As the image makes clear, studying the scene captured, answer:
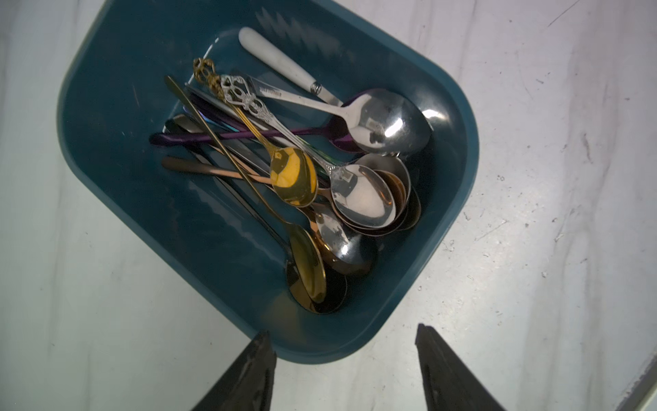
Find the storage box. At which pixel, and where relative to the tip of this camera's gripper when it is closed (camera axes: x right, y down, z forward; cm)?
(106,149), offset (-16.0, -8.7, 6.2)

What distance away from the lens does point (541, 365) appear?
0.158 meters

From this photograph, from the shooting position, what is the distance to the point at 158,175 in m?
0.186

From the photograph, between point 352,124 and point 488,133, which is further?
point 488,133

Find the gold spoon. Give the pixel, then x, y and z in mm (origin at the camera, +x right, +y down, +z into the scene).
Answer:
(293, 177), at (-28, -17, 145)

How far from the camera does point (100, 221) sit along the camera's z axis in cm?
21.0

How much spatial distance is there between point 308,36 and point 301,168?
0.077 m

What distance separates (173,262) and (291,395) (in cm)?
13.1

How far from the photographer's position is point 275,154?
0.152 m

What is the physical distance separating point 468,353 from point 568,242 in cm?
9.9

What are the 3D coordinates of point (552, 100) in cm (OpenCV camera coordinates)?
(14.8, -6.9, 16.0)

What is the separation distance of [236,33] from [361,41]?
12.9 cm

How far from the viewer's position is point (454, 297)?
166mm

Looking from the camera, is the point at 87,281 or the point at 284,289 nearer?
the point at 284,289

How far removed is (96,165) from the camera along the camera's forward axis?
0.499ft

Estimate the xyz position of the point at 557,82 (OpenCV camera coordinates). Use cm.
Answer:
(15.2, -8.1, 16.0)

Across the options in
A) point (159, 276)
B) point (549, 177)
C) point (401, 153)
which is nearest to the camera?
point (401, 153)

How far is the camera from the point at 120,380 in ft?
0.670

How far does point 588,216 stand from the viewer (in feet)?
0.510
